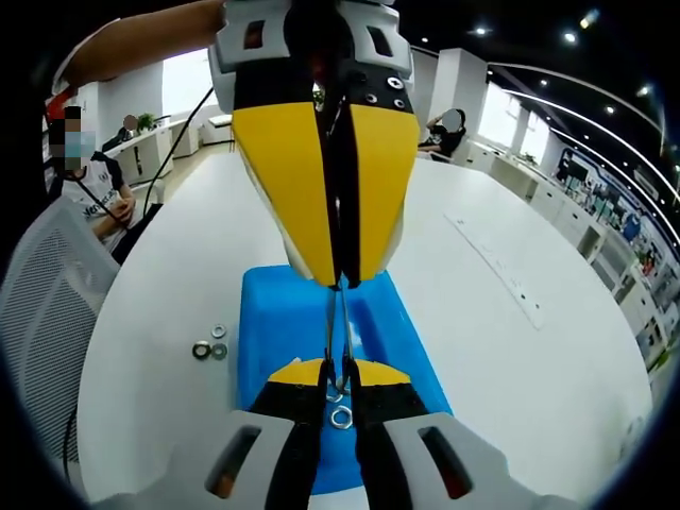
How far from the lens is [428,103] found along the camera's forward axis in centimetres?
341.6

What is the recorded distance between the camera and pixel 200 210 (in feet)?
1.108

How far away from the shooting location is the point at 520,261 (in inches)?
13.16

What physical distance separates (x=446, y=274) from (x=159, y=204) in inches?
41.84

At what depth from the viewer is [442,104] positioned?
309.3 cm

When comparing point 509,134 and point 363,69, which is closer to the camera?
point 363,69

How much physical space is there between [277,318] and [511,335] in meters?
0.274

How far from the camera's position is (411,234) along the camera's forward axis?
0.348 metres

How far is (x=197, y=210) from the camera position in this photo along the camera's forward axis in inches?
13.30

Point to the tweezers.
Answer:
(337, 329)

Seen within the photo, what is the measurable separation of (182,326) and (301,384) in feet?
0.573

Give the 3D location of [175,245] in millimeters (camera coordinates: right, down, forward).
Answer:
(-242, -20, 262)

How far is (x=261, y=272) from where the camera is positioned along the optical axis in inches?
6.94

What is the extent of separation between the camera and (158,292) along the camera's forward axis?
198 mm

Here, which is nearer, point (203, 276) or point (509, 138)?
point (203, 276)

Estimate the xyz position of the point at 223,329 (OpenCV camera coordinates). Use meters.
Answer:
(-0.111, 0.066, 0.184)

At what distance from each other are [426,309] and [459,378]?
8.7cm

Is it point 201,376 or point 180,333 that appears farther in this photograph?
point 180,333
